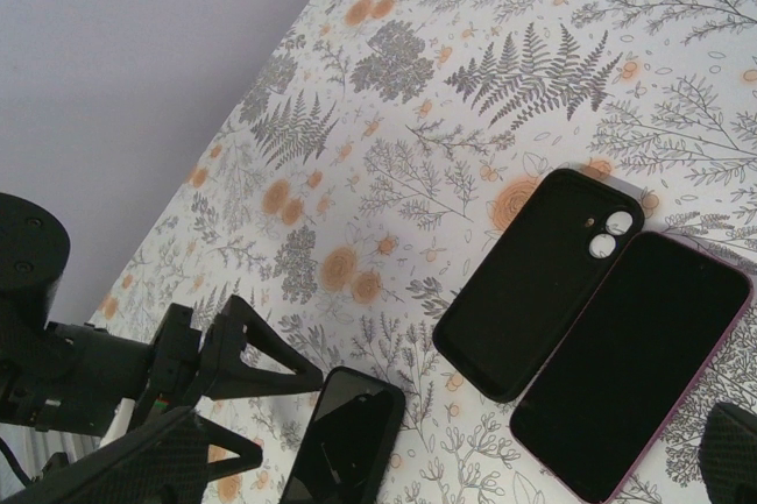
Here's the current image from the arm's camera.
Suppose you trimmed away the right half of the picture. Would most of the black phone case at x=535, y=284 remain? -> no
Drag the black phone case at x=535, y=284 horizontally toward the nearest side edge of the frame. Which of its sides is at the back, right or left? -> left
